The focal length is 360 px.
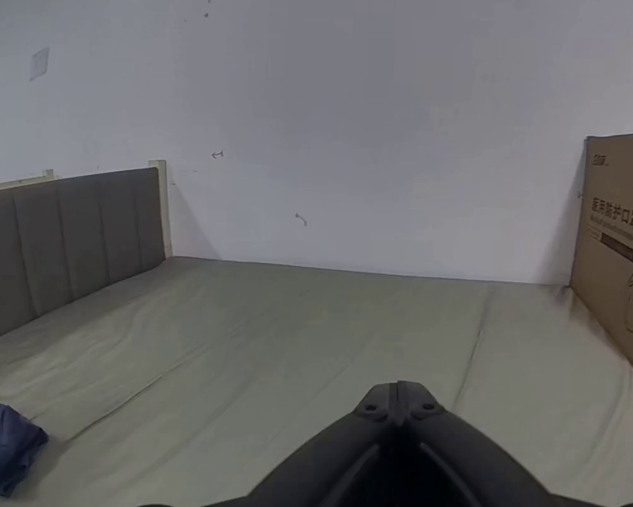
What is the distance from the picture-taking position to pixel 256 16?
1.089 m

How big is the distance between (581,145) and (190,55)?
143.2cm

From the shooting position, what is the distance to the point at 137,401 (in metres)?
0.545

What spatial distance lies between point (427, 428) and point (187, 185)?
55.60 inches

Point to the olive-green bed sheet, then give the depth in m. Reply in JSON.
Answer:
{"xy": [246, 346], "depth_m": 0.734}

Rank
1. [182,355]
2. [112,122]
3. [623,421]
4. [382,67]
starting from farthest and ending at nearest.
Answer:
[112,122]
[382,67]
[182,355]
[623,421]

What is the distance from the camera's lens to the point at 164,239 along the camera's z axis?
1.385 m

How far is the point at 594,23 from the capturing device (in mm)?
717

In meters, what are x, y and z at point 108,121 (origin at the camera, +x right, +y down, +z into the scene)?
(-0.978, -0.573, 1.418)

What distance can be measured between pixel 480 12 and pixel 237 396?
119.1cm

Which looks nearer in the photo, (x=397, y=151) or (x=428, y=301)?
(x=428, y=301)

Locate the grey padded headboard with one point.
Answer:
(36, 253)

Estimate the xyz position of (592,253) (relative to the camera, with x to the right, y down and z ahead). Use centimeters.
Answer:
(78.1, 0.6, 81.1)

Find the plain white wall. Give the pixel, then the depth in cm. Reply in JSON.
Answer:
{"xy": [379, 19], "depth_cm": 96.4}

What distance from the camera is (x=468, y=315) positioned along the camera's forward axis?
0.826 m

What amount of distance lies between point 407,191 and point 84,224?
1.032 meters

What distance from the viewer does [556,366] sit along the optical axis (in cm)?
56.7

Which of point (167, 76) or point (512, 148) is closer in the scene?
point (512, 148)

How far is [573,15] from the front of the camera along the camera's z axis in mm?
737

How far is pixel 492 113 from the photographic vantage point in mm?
936
